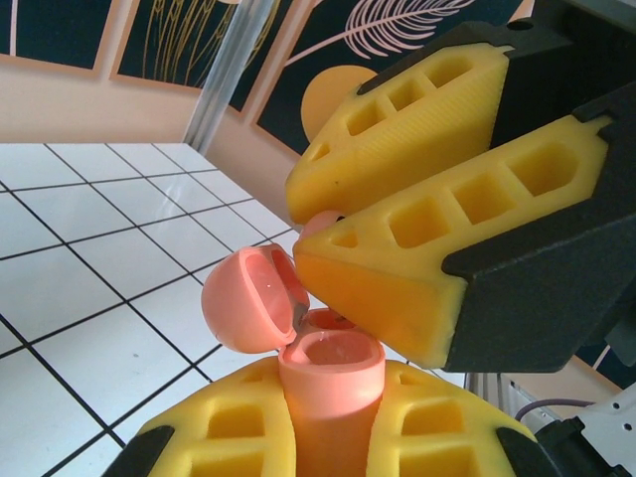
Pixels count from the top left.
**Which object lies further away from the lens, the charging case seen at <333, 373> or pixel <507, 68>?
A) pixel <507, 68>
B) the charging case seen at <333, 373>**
A)

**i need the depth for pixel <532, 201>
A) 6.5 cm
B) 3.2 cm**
A)

